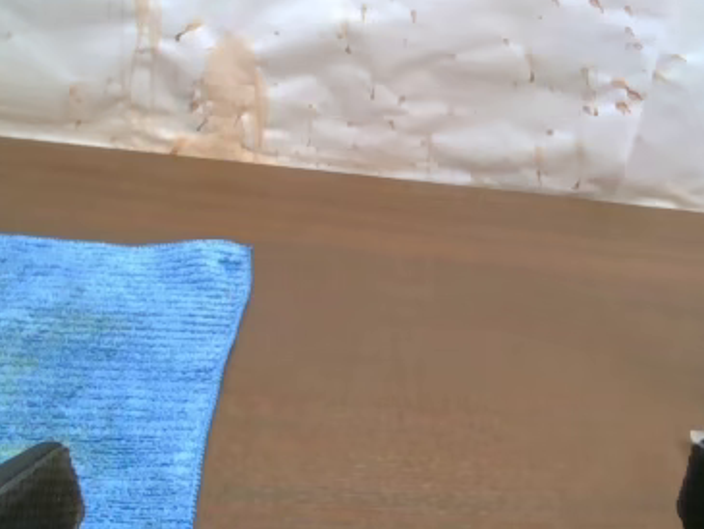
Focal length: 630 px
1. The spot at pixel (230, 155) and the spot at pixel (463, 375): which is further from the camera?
the spot at pixel (230, 155)
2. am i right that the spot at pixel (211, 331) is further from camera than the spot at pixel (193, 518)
yes
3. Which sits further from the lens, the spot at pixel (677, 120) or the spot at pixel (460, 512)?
the spot at pixel (677, 120)
